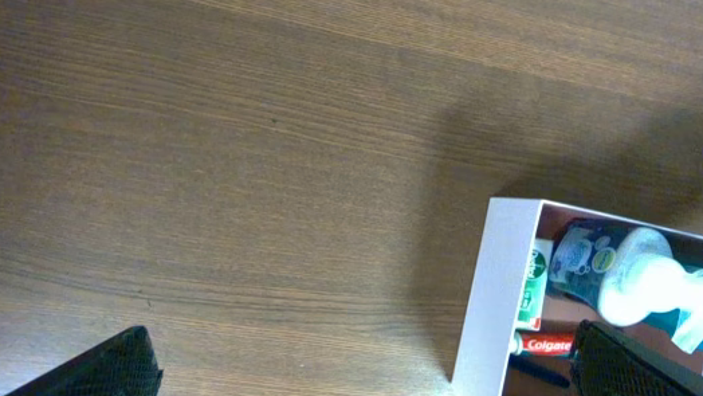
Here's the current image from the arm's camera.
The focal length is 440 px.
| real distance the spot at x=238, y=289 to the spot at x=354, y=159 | 6.3 in. |
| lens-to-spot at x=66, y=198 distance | 15.1 in. |
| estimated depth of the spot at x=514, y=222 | 14.3 in. |
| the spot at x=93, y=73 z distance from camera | 15.1 in. |
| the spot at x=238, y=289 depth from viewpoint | 15.7 in. |
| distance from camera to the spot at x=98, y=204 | 15.2 in. |
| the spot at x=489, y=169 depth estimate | 16.7 in. |
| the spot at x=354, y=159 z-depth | 16.1 in. |
